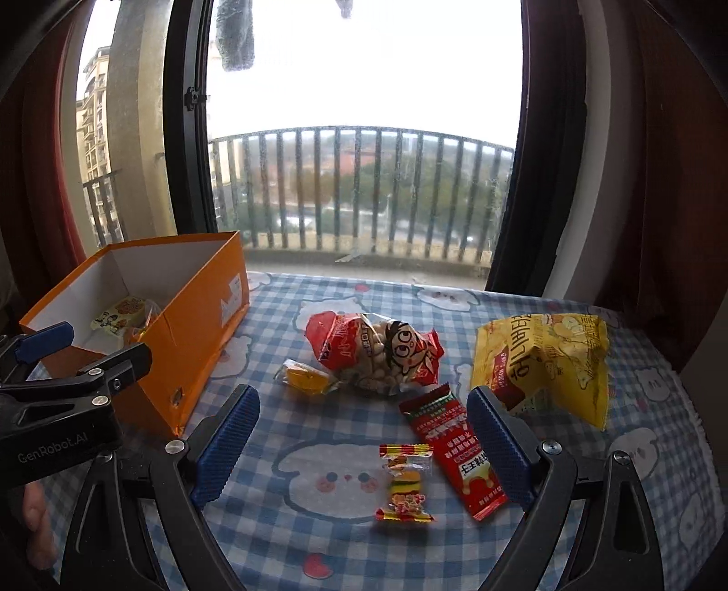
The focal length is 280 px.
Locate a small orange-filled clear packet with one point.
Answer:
(304, 378)

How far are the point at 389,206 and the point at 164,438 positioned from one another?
0.59m

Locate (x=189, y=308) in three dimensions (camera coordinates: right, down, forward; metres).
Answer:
(-0.163, -0.003, 0.229)

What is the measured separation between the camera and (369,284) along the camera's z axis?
45.4cm

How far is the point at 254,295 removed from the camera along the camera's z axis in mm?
416

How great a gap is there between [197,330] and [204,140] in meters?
0.54

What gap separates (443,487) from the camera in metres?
0.20

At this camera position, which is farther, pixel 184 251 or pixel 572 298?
pixel 572 298

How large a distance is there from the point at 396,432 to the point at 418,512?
3.35 inches

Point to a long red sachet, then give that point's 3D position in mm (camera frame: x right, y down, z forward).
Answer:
(459,448), at (86, 121, 217)

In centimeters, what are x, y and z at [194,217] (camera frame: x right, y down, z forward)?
(-40.2, -22.5, 55.8)

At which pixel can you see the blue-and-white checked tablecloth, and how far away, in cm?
(318,436), 23.6 cm

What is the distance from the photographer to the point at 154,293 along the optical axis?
389 millimetres

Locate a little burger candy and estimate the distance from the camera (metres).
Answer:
(405,481), 0.188 metres

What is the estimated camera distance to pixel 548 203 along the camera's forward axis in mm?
457

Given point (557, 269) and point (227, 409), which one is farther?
point (557, 269)

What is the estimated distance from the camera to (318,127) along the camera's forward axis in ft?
1.63

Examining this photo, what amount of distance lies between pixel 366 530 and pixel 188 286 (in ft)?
0.84

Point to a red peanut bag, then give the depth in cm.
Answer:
[378, 349], 27.9 cm

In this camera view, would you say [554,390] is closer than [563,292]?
Yes

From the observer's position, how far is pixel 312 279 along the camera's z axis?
459 mm

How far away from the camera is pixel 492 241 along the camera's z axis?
60.3 cm

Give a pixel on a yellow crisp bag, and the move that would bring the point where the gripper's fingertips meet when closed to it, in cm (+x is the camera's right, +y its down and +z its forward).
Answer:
[546, 358], offset (16.8, 0.7, 8.5)
